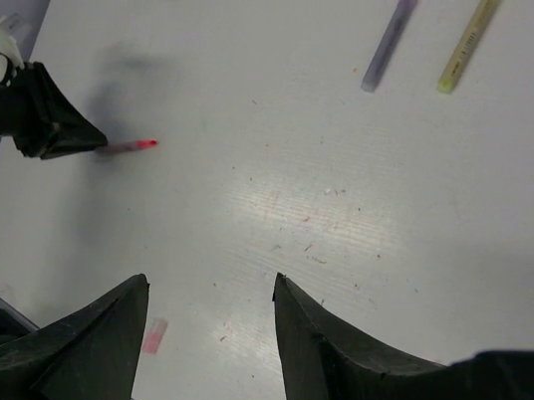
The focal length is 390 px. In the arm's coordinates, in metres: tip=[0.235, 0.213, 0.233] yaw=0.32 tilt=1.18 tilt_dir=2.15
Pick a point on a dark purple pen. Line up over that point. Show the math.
Dark purple pen: pixel (378, 67)
Spot straight below the gripper: (359, 309)
Gap right in the image ≈ 0.035 m
Gap up in the image ≈ 0.221 m
Image right, in the arm's axes = (cos(yaw), sin(yaw)) = (cos(0.32), sin(0.32)) = (0.949, 0.315)
Image up, in the arm's axes = (-sin(yaw), cos(yaw)) = (-0.315, 0.949)
Move = gap right * image right + gap up * image up = 0.035 * (0.949, 0.315) + 0.221 * (-0.315, 0.949) = (-0.036, 0.221) m
Target = tip + move = (0.235, 0.213) + (-0.036, 0.221) = (0.199, 0.434) m
Length of the move = sqrt((-0.036)^2 + 0.221^2) = 0.224 m
Lined up before the move (within 0.02 m)? 0.224 >= 0.02, so no
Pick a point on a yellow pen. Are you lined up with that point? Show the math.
Yellow pen: pixel (481, 17)
Spot straight below the gripper: (359, 309)
Gap right in the image ≈ 0.118 m
Gap up in the image ≈ 0.234 m
Image right, in the arm's axes = (cos(yaw), sin(yaw)) = (cos(0.32), sin(0.32)) = (0.949, 0.315)
Image up, in the arm's axes = (-sin(yaw), cos(yaw)) = (-0.315, 0.949)
Move = gap right * image right + gap up * image up = 0.118 * (0.949, 0.315) + 0.234 * (-0.315, 0.949) = (0.038, 0.259) m
Target = tip + move = (0.235, 0.213) + (0.038, 0.259) = (0.273, 0.472) m
Length of the move = sqrt(0.038^2 + 0.259^2) = 0.262 m
Lined up (within 0.02 m)? 0.262 >= 0.02, so no
